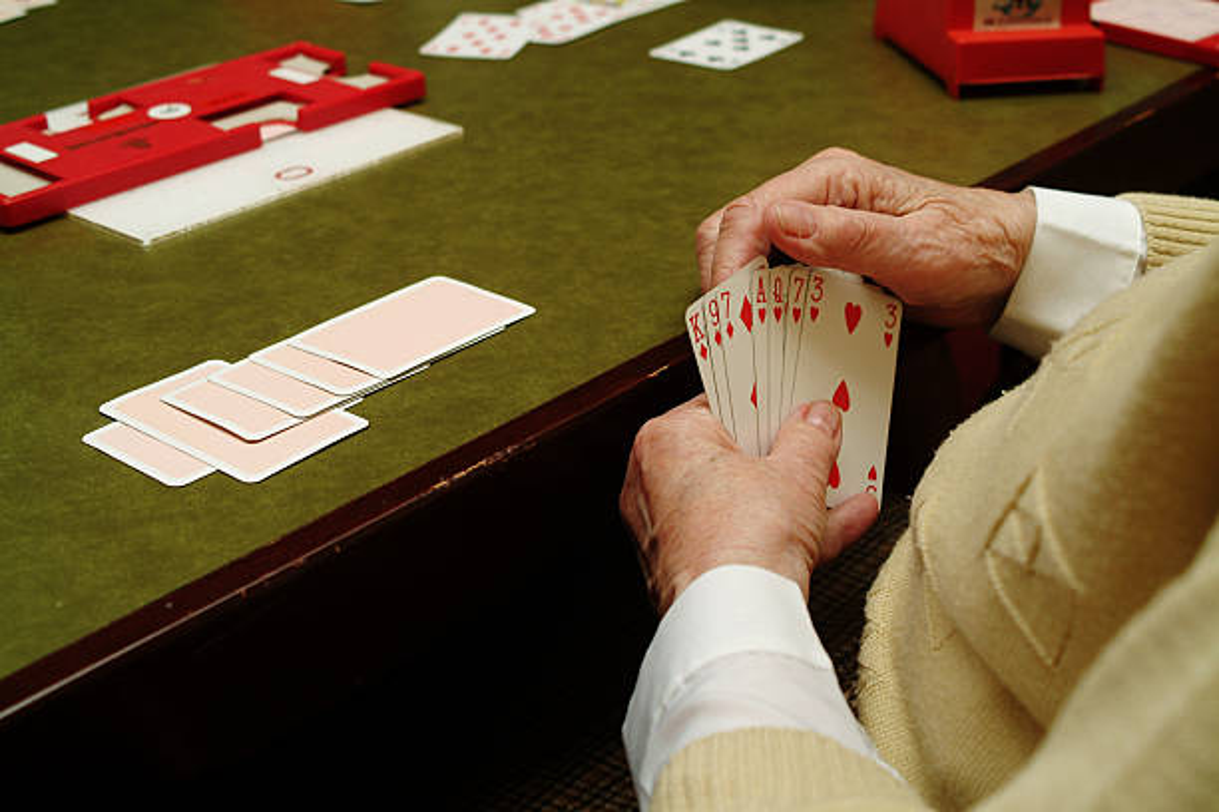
distant one of point <508, 174>, the playing card seen at <222, 440> = point <508, 174>
d(the playing card seen at <222, 440>, point <540, 281>) (millimeters) = 149
far object point <540, 281> vs point <558, 637> = point <558, 637>
